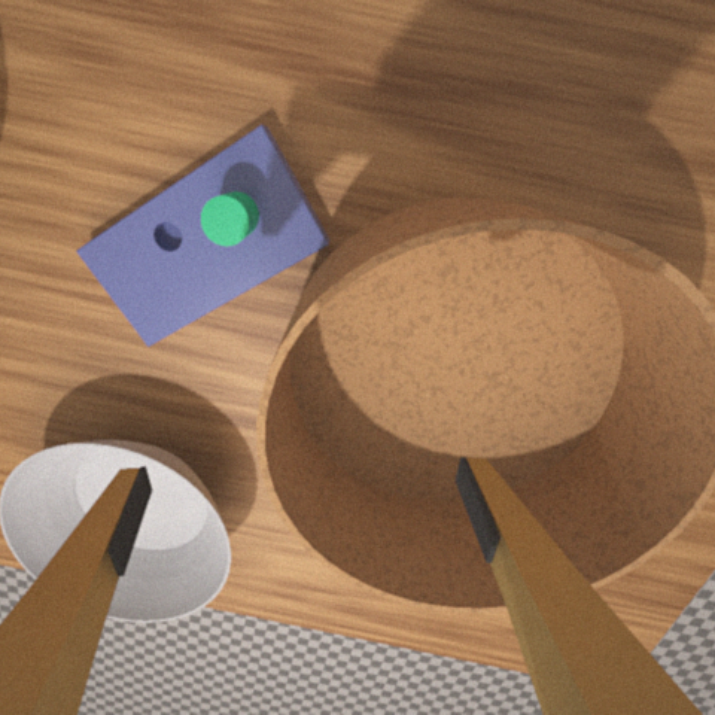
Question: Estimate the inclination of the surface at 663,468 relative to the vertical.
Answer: ~0 degrees

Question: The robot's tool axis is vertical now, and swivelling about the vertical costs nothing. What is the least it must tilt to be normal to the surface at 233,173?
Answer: ~0 degrees

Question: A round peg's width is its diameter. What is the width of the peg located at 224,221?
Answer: ~1.8 centimeters

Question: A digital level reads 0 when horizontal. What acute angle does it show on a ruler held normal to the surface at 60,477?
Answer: ~37 degrees

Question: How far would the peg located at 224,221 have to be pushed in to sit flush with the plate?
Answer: ~2.0 centimeters

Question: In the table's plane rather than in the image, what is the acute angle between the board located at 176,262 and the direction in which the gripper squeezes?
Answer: ~30 degrees

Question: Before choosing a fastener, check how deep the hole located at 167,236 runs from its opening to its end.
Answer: ~0.8 centimeters

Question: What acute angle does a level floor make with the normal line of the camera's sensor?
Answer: ~66 degrees

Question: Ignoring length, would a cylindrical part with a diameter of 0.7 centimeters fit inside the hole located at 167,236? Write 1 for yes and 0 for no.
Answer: 1

